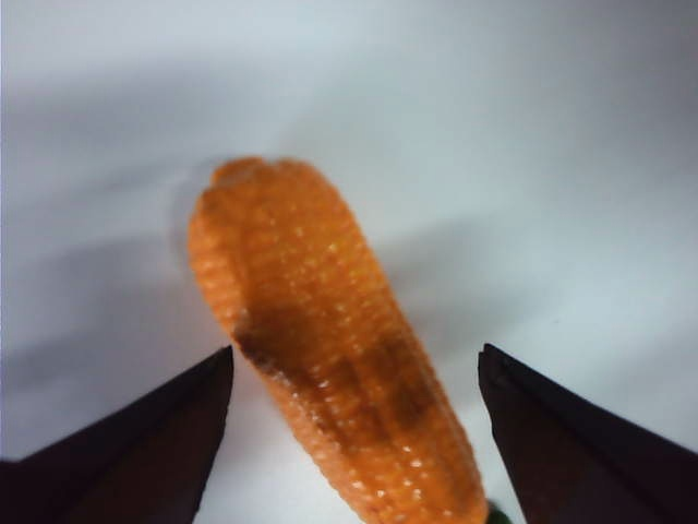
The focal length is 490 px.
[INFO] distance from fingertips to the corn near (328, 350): 8 mm.
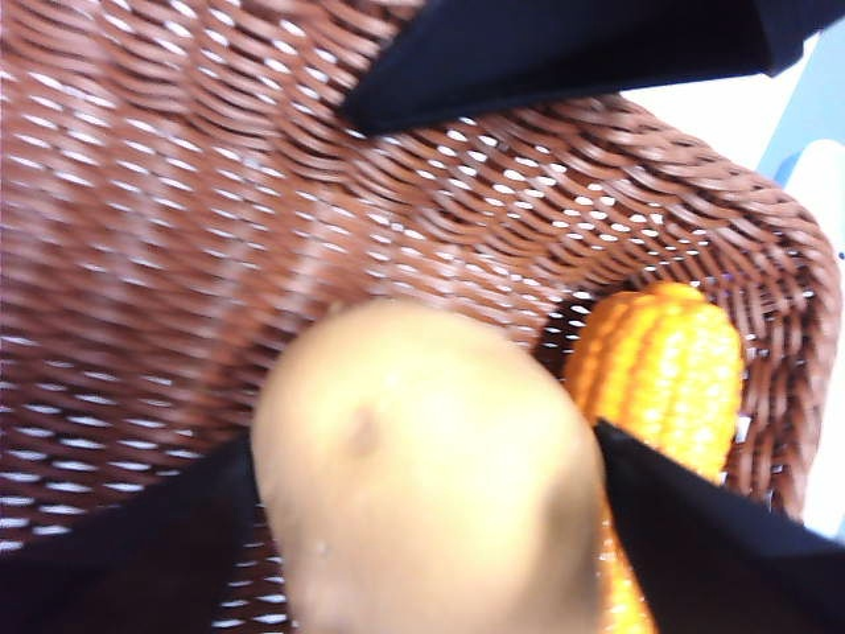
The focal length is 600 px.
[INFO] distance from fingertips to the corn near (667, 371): 91 mm.
